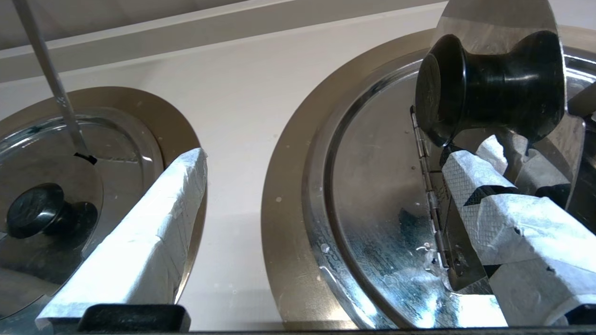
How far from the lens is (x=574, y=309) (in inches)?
2.40

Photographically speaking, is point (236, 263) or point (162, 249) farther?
point (236, 263)

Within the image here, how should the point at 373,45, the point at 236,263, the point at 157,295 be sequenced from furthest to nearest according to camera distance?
1. the point at 373,45
2. the point at 236,263
3. the point at 157,295

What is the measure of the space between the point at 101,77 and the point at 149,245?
340mm

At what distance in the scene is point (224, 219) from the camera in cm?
22.1

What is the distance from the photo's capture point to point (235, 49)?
30.9 cm

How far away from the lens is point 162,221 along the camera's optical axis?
82mm

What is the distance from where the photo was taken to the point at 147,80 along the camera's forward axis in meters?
0.318

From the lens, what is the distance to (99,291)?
0.206 ft

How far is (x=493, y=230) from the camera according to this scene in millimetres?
86

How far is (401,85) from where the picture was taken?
242 mm

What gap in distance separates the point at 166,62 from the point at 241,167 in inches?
6.76

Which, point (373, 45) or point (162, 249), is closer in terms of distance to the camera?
point (162, 249)

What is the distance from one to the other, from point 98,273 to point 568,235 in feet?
0.362

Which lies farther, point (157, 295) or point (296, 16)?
point (296, 16)

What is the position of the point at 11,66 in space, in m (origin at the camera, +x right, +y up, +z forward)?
(-0.347, 0.122, 0.368)

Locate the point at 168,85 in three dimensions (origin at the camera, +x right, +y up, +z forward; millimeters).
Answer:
(-130, 83, 307)

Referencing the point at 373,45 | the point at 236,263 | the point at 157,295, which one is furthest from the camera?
the point at 373,45

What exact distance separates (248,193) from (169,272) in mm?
144

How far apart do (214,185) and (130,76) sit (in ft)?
0.604

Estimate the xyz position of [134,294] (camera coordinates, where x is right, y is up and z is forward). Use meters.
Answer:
(-0.035, -0.027, 0.064)

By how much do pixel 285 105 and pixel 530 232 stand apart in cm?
20.7

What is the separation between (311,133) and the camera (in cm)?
23.1
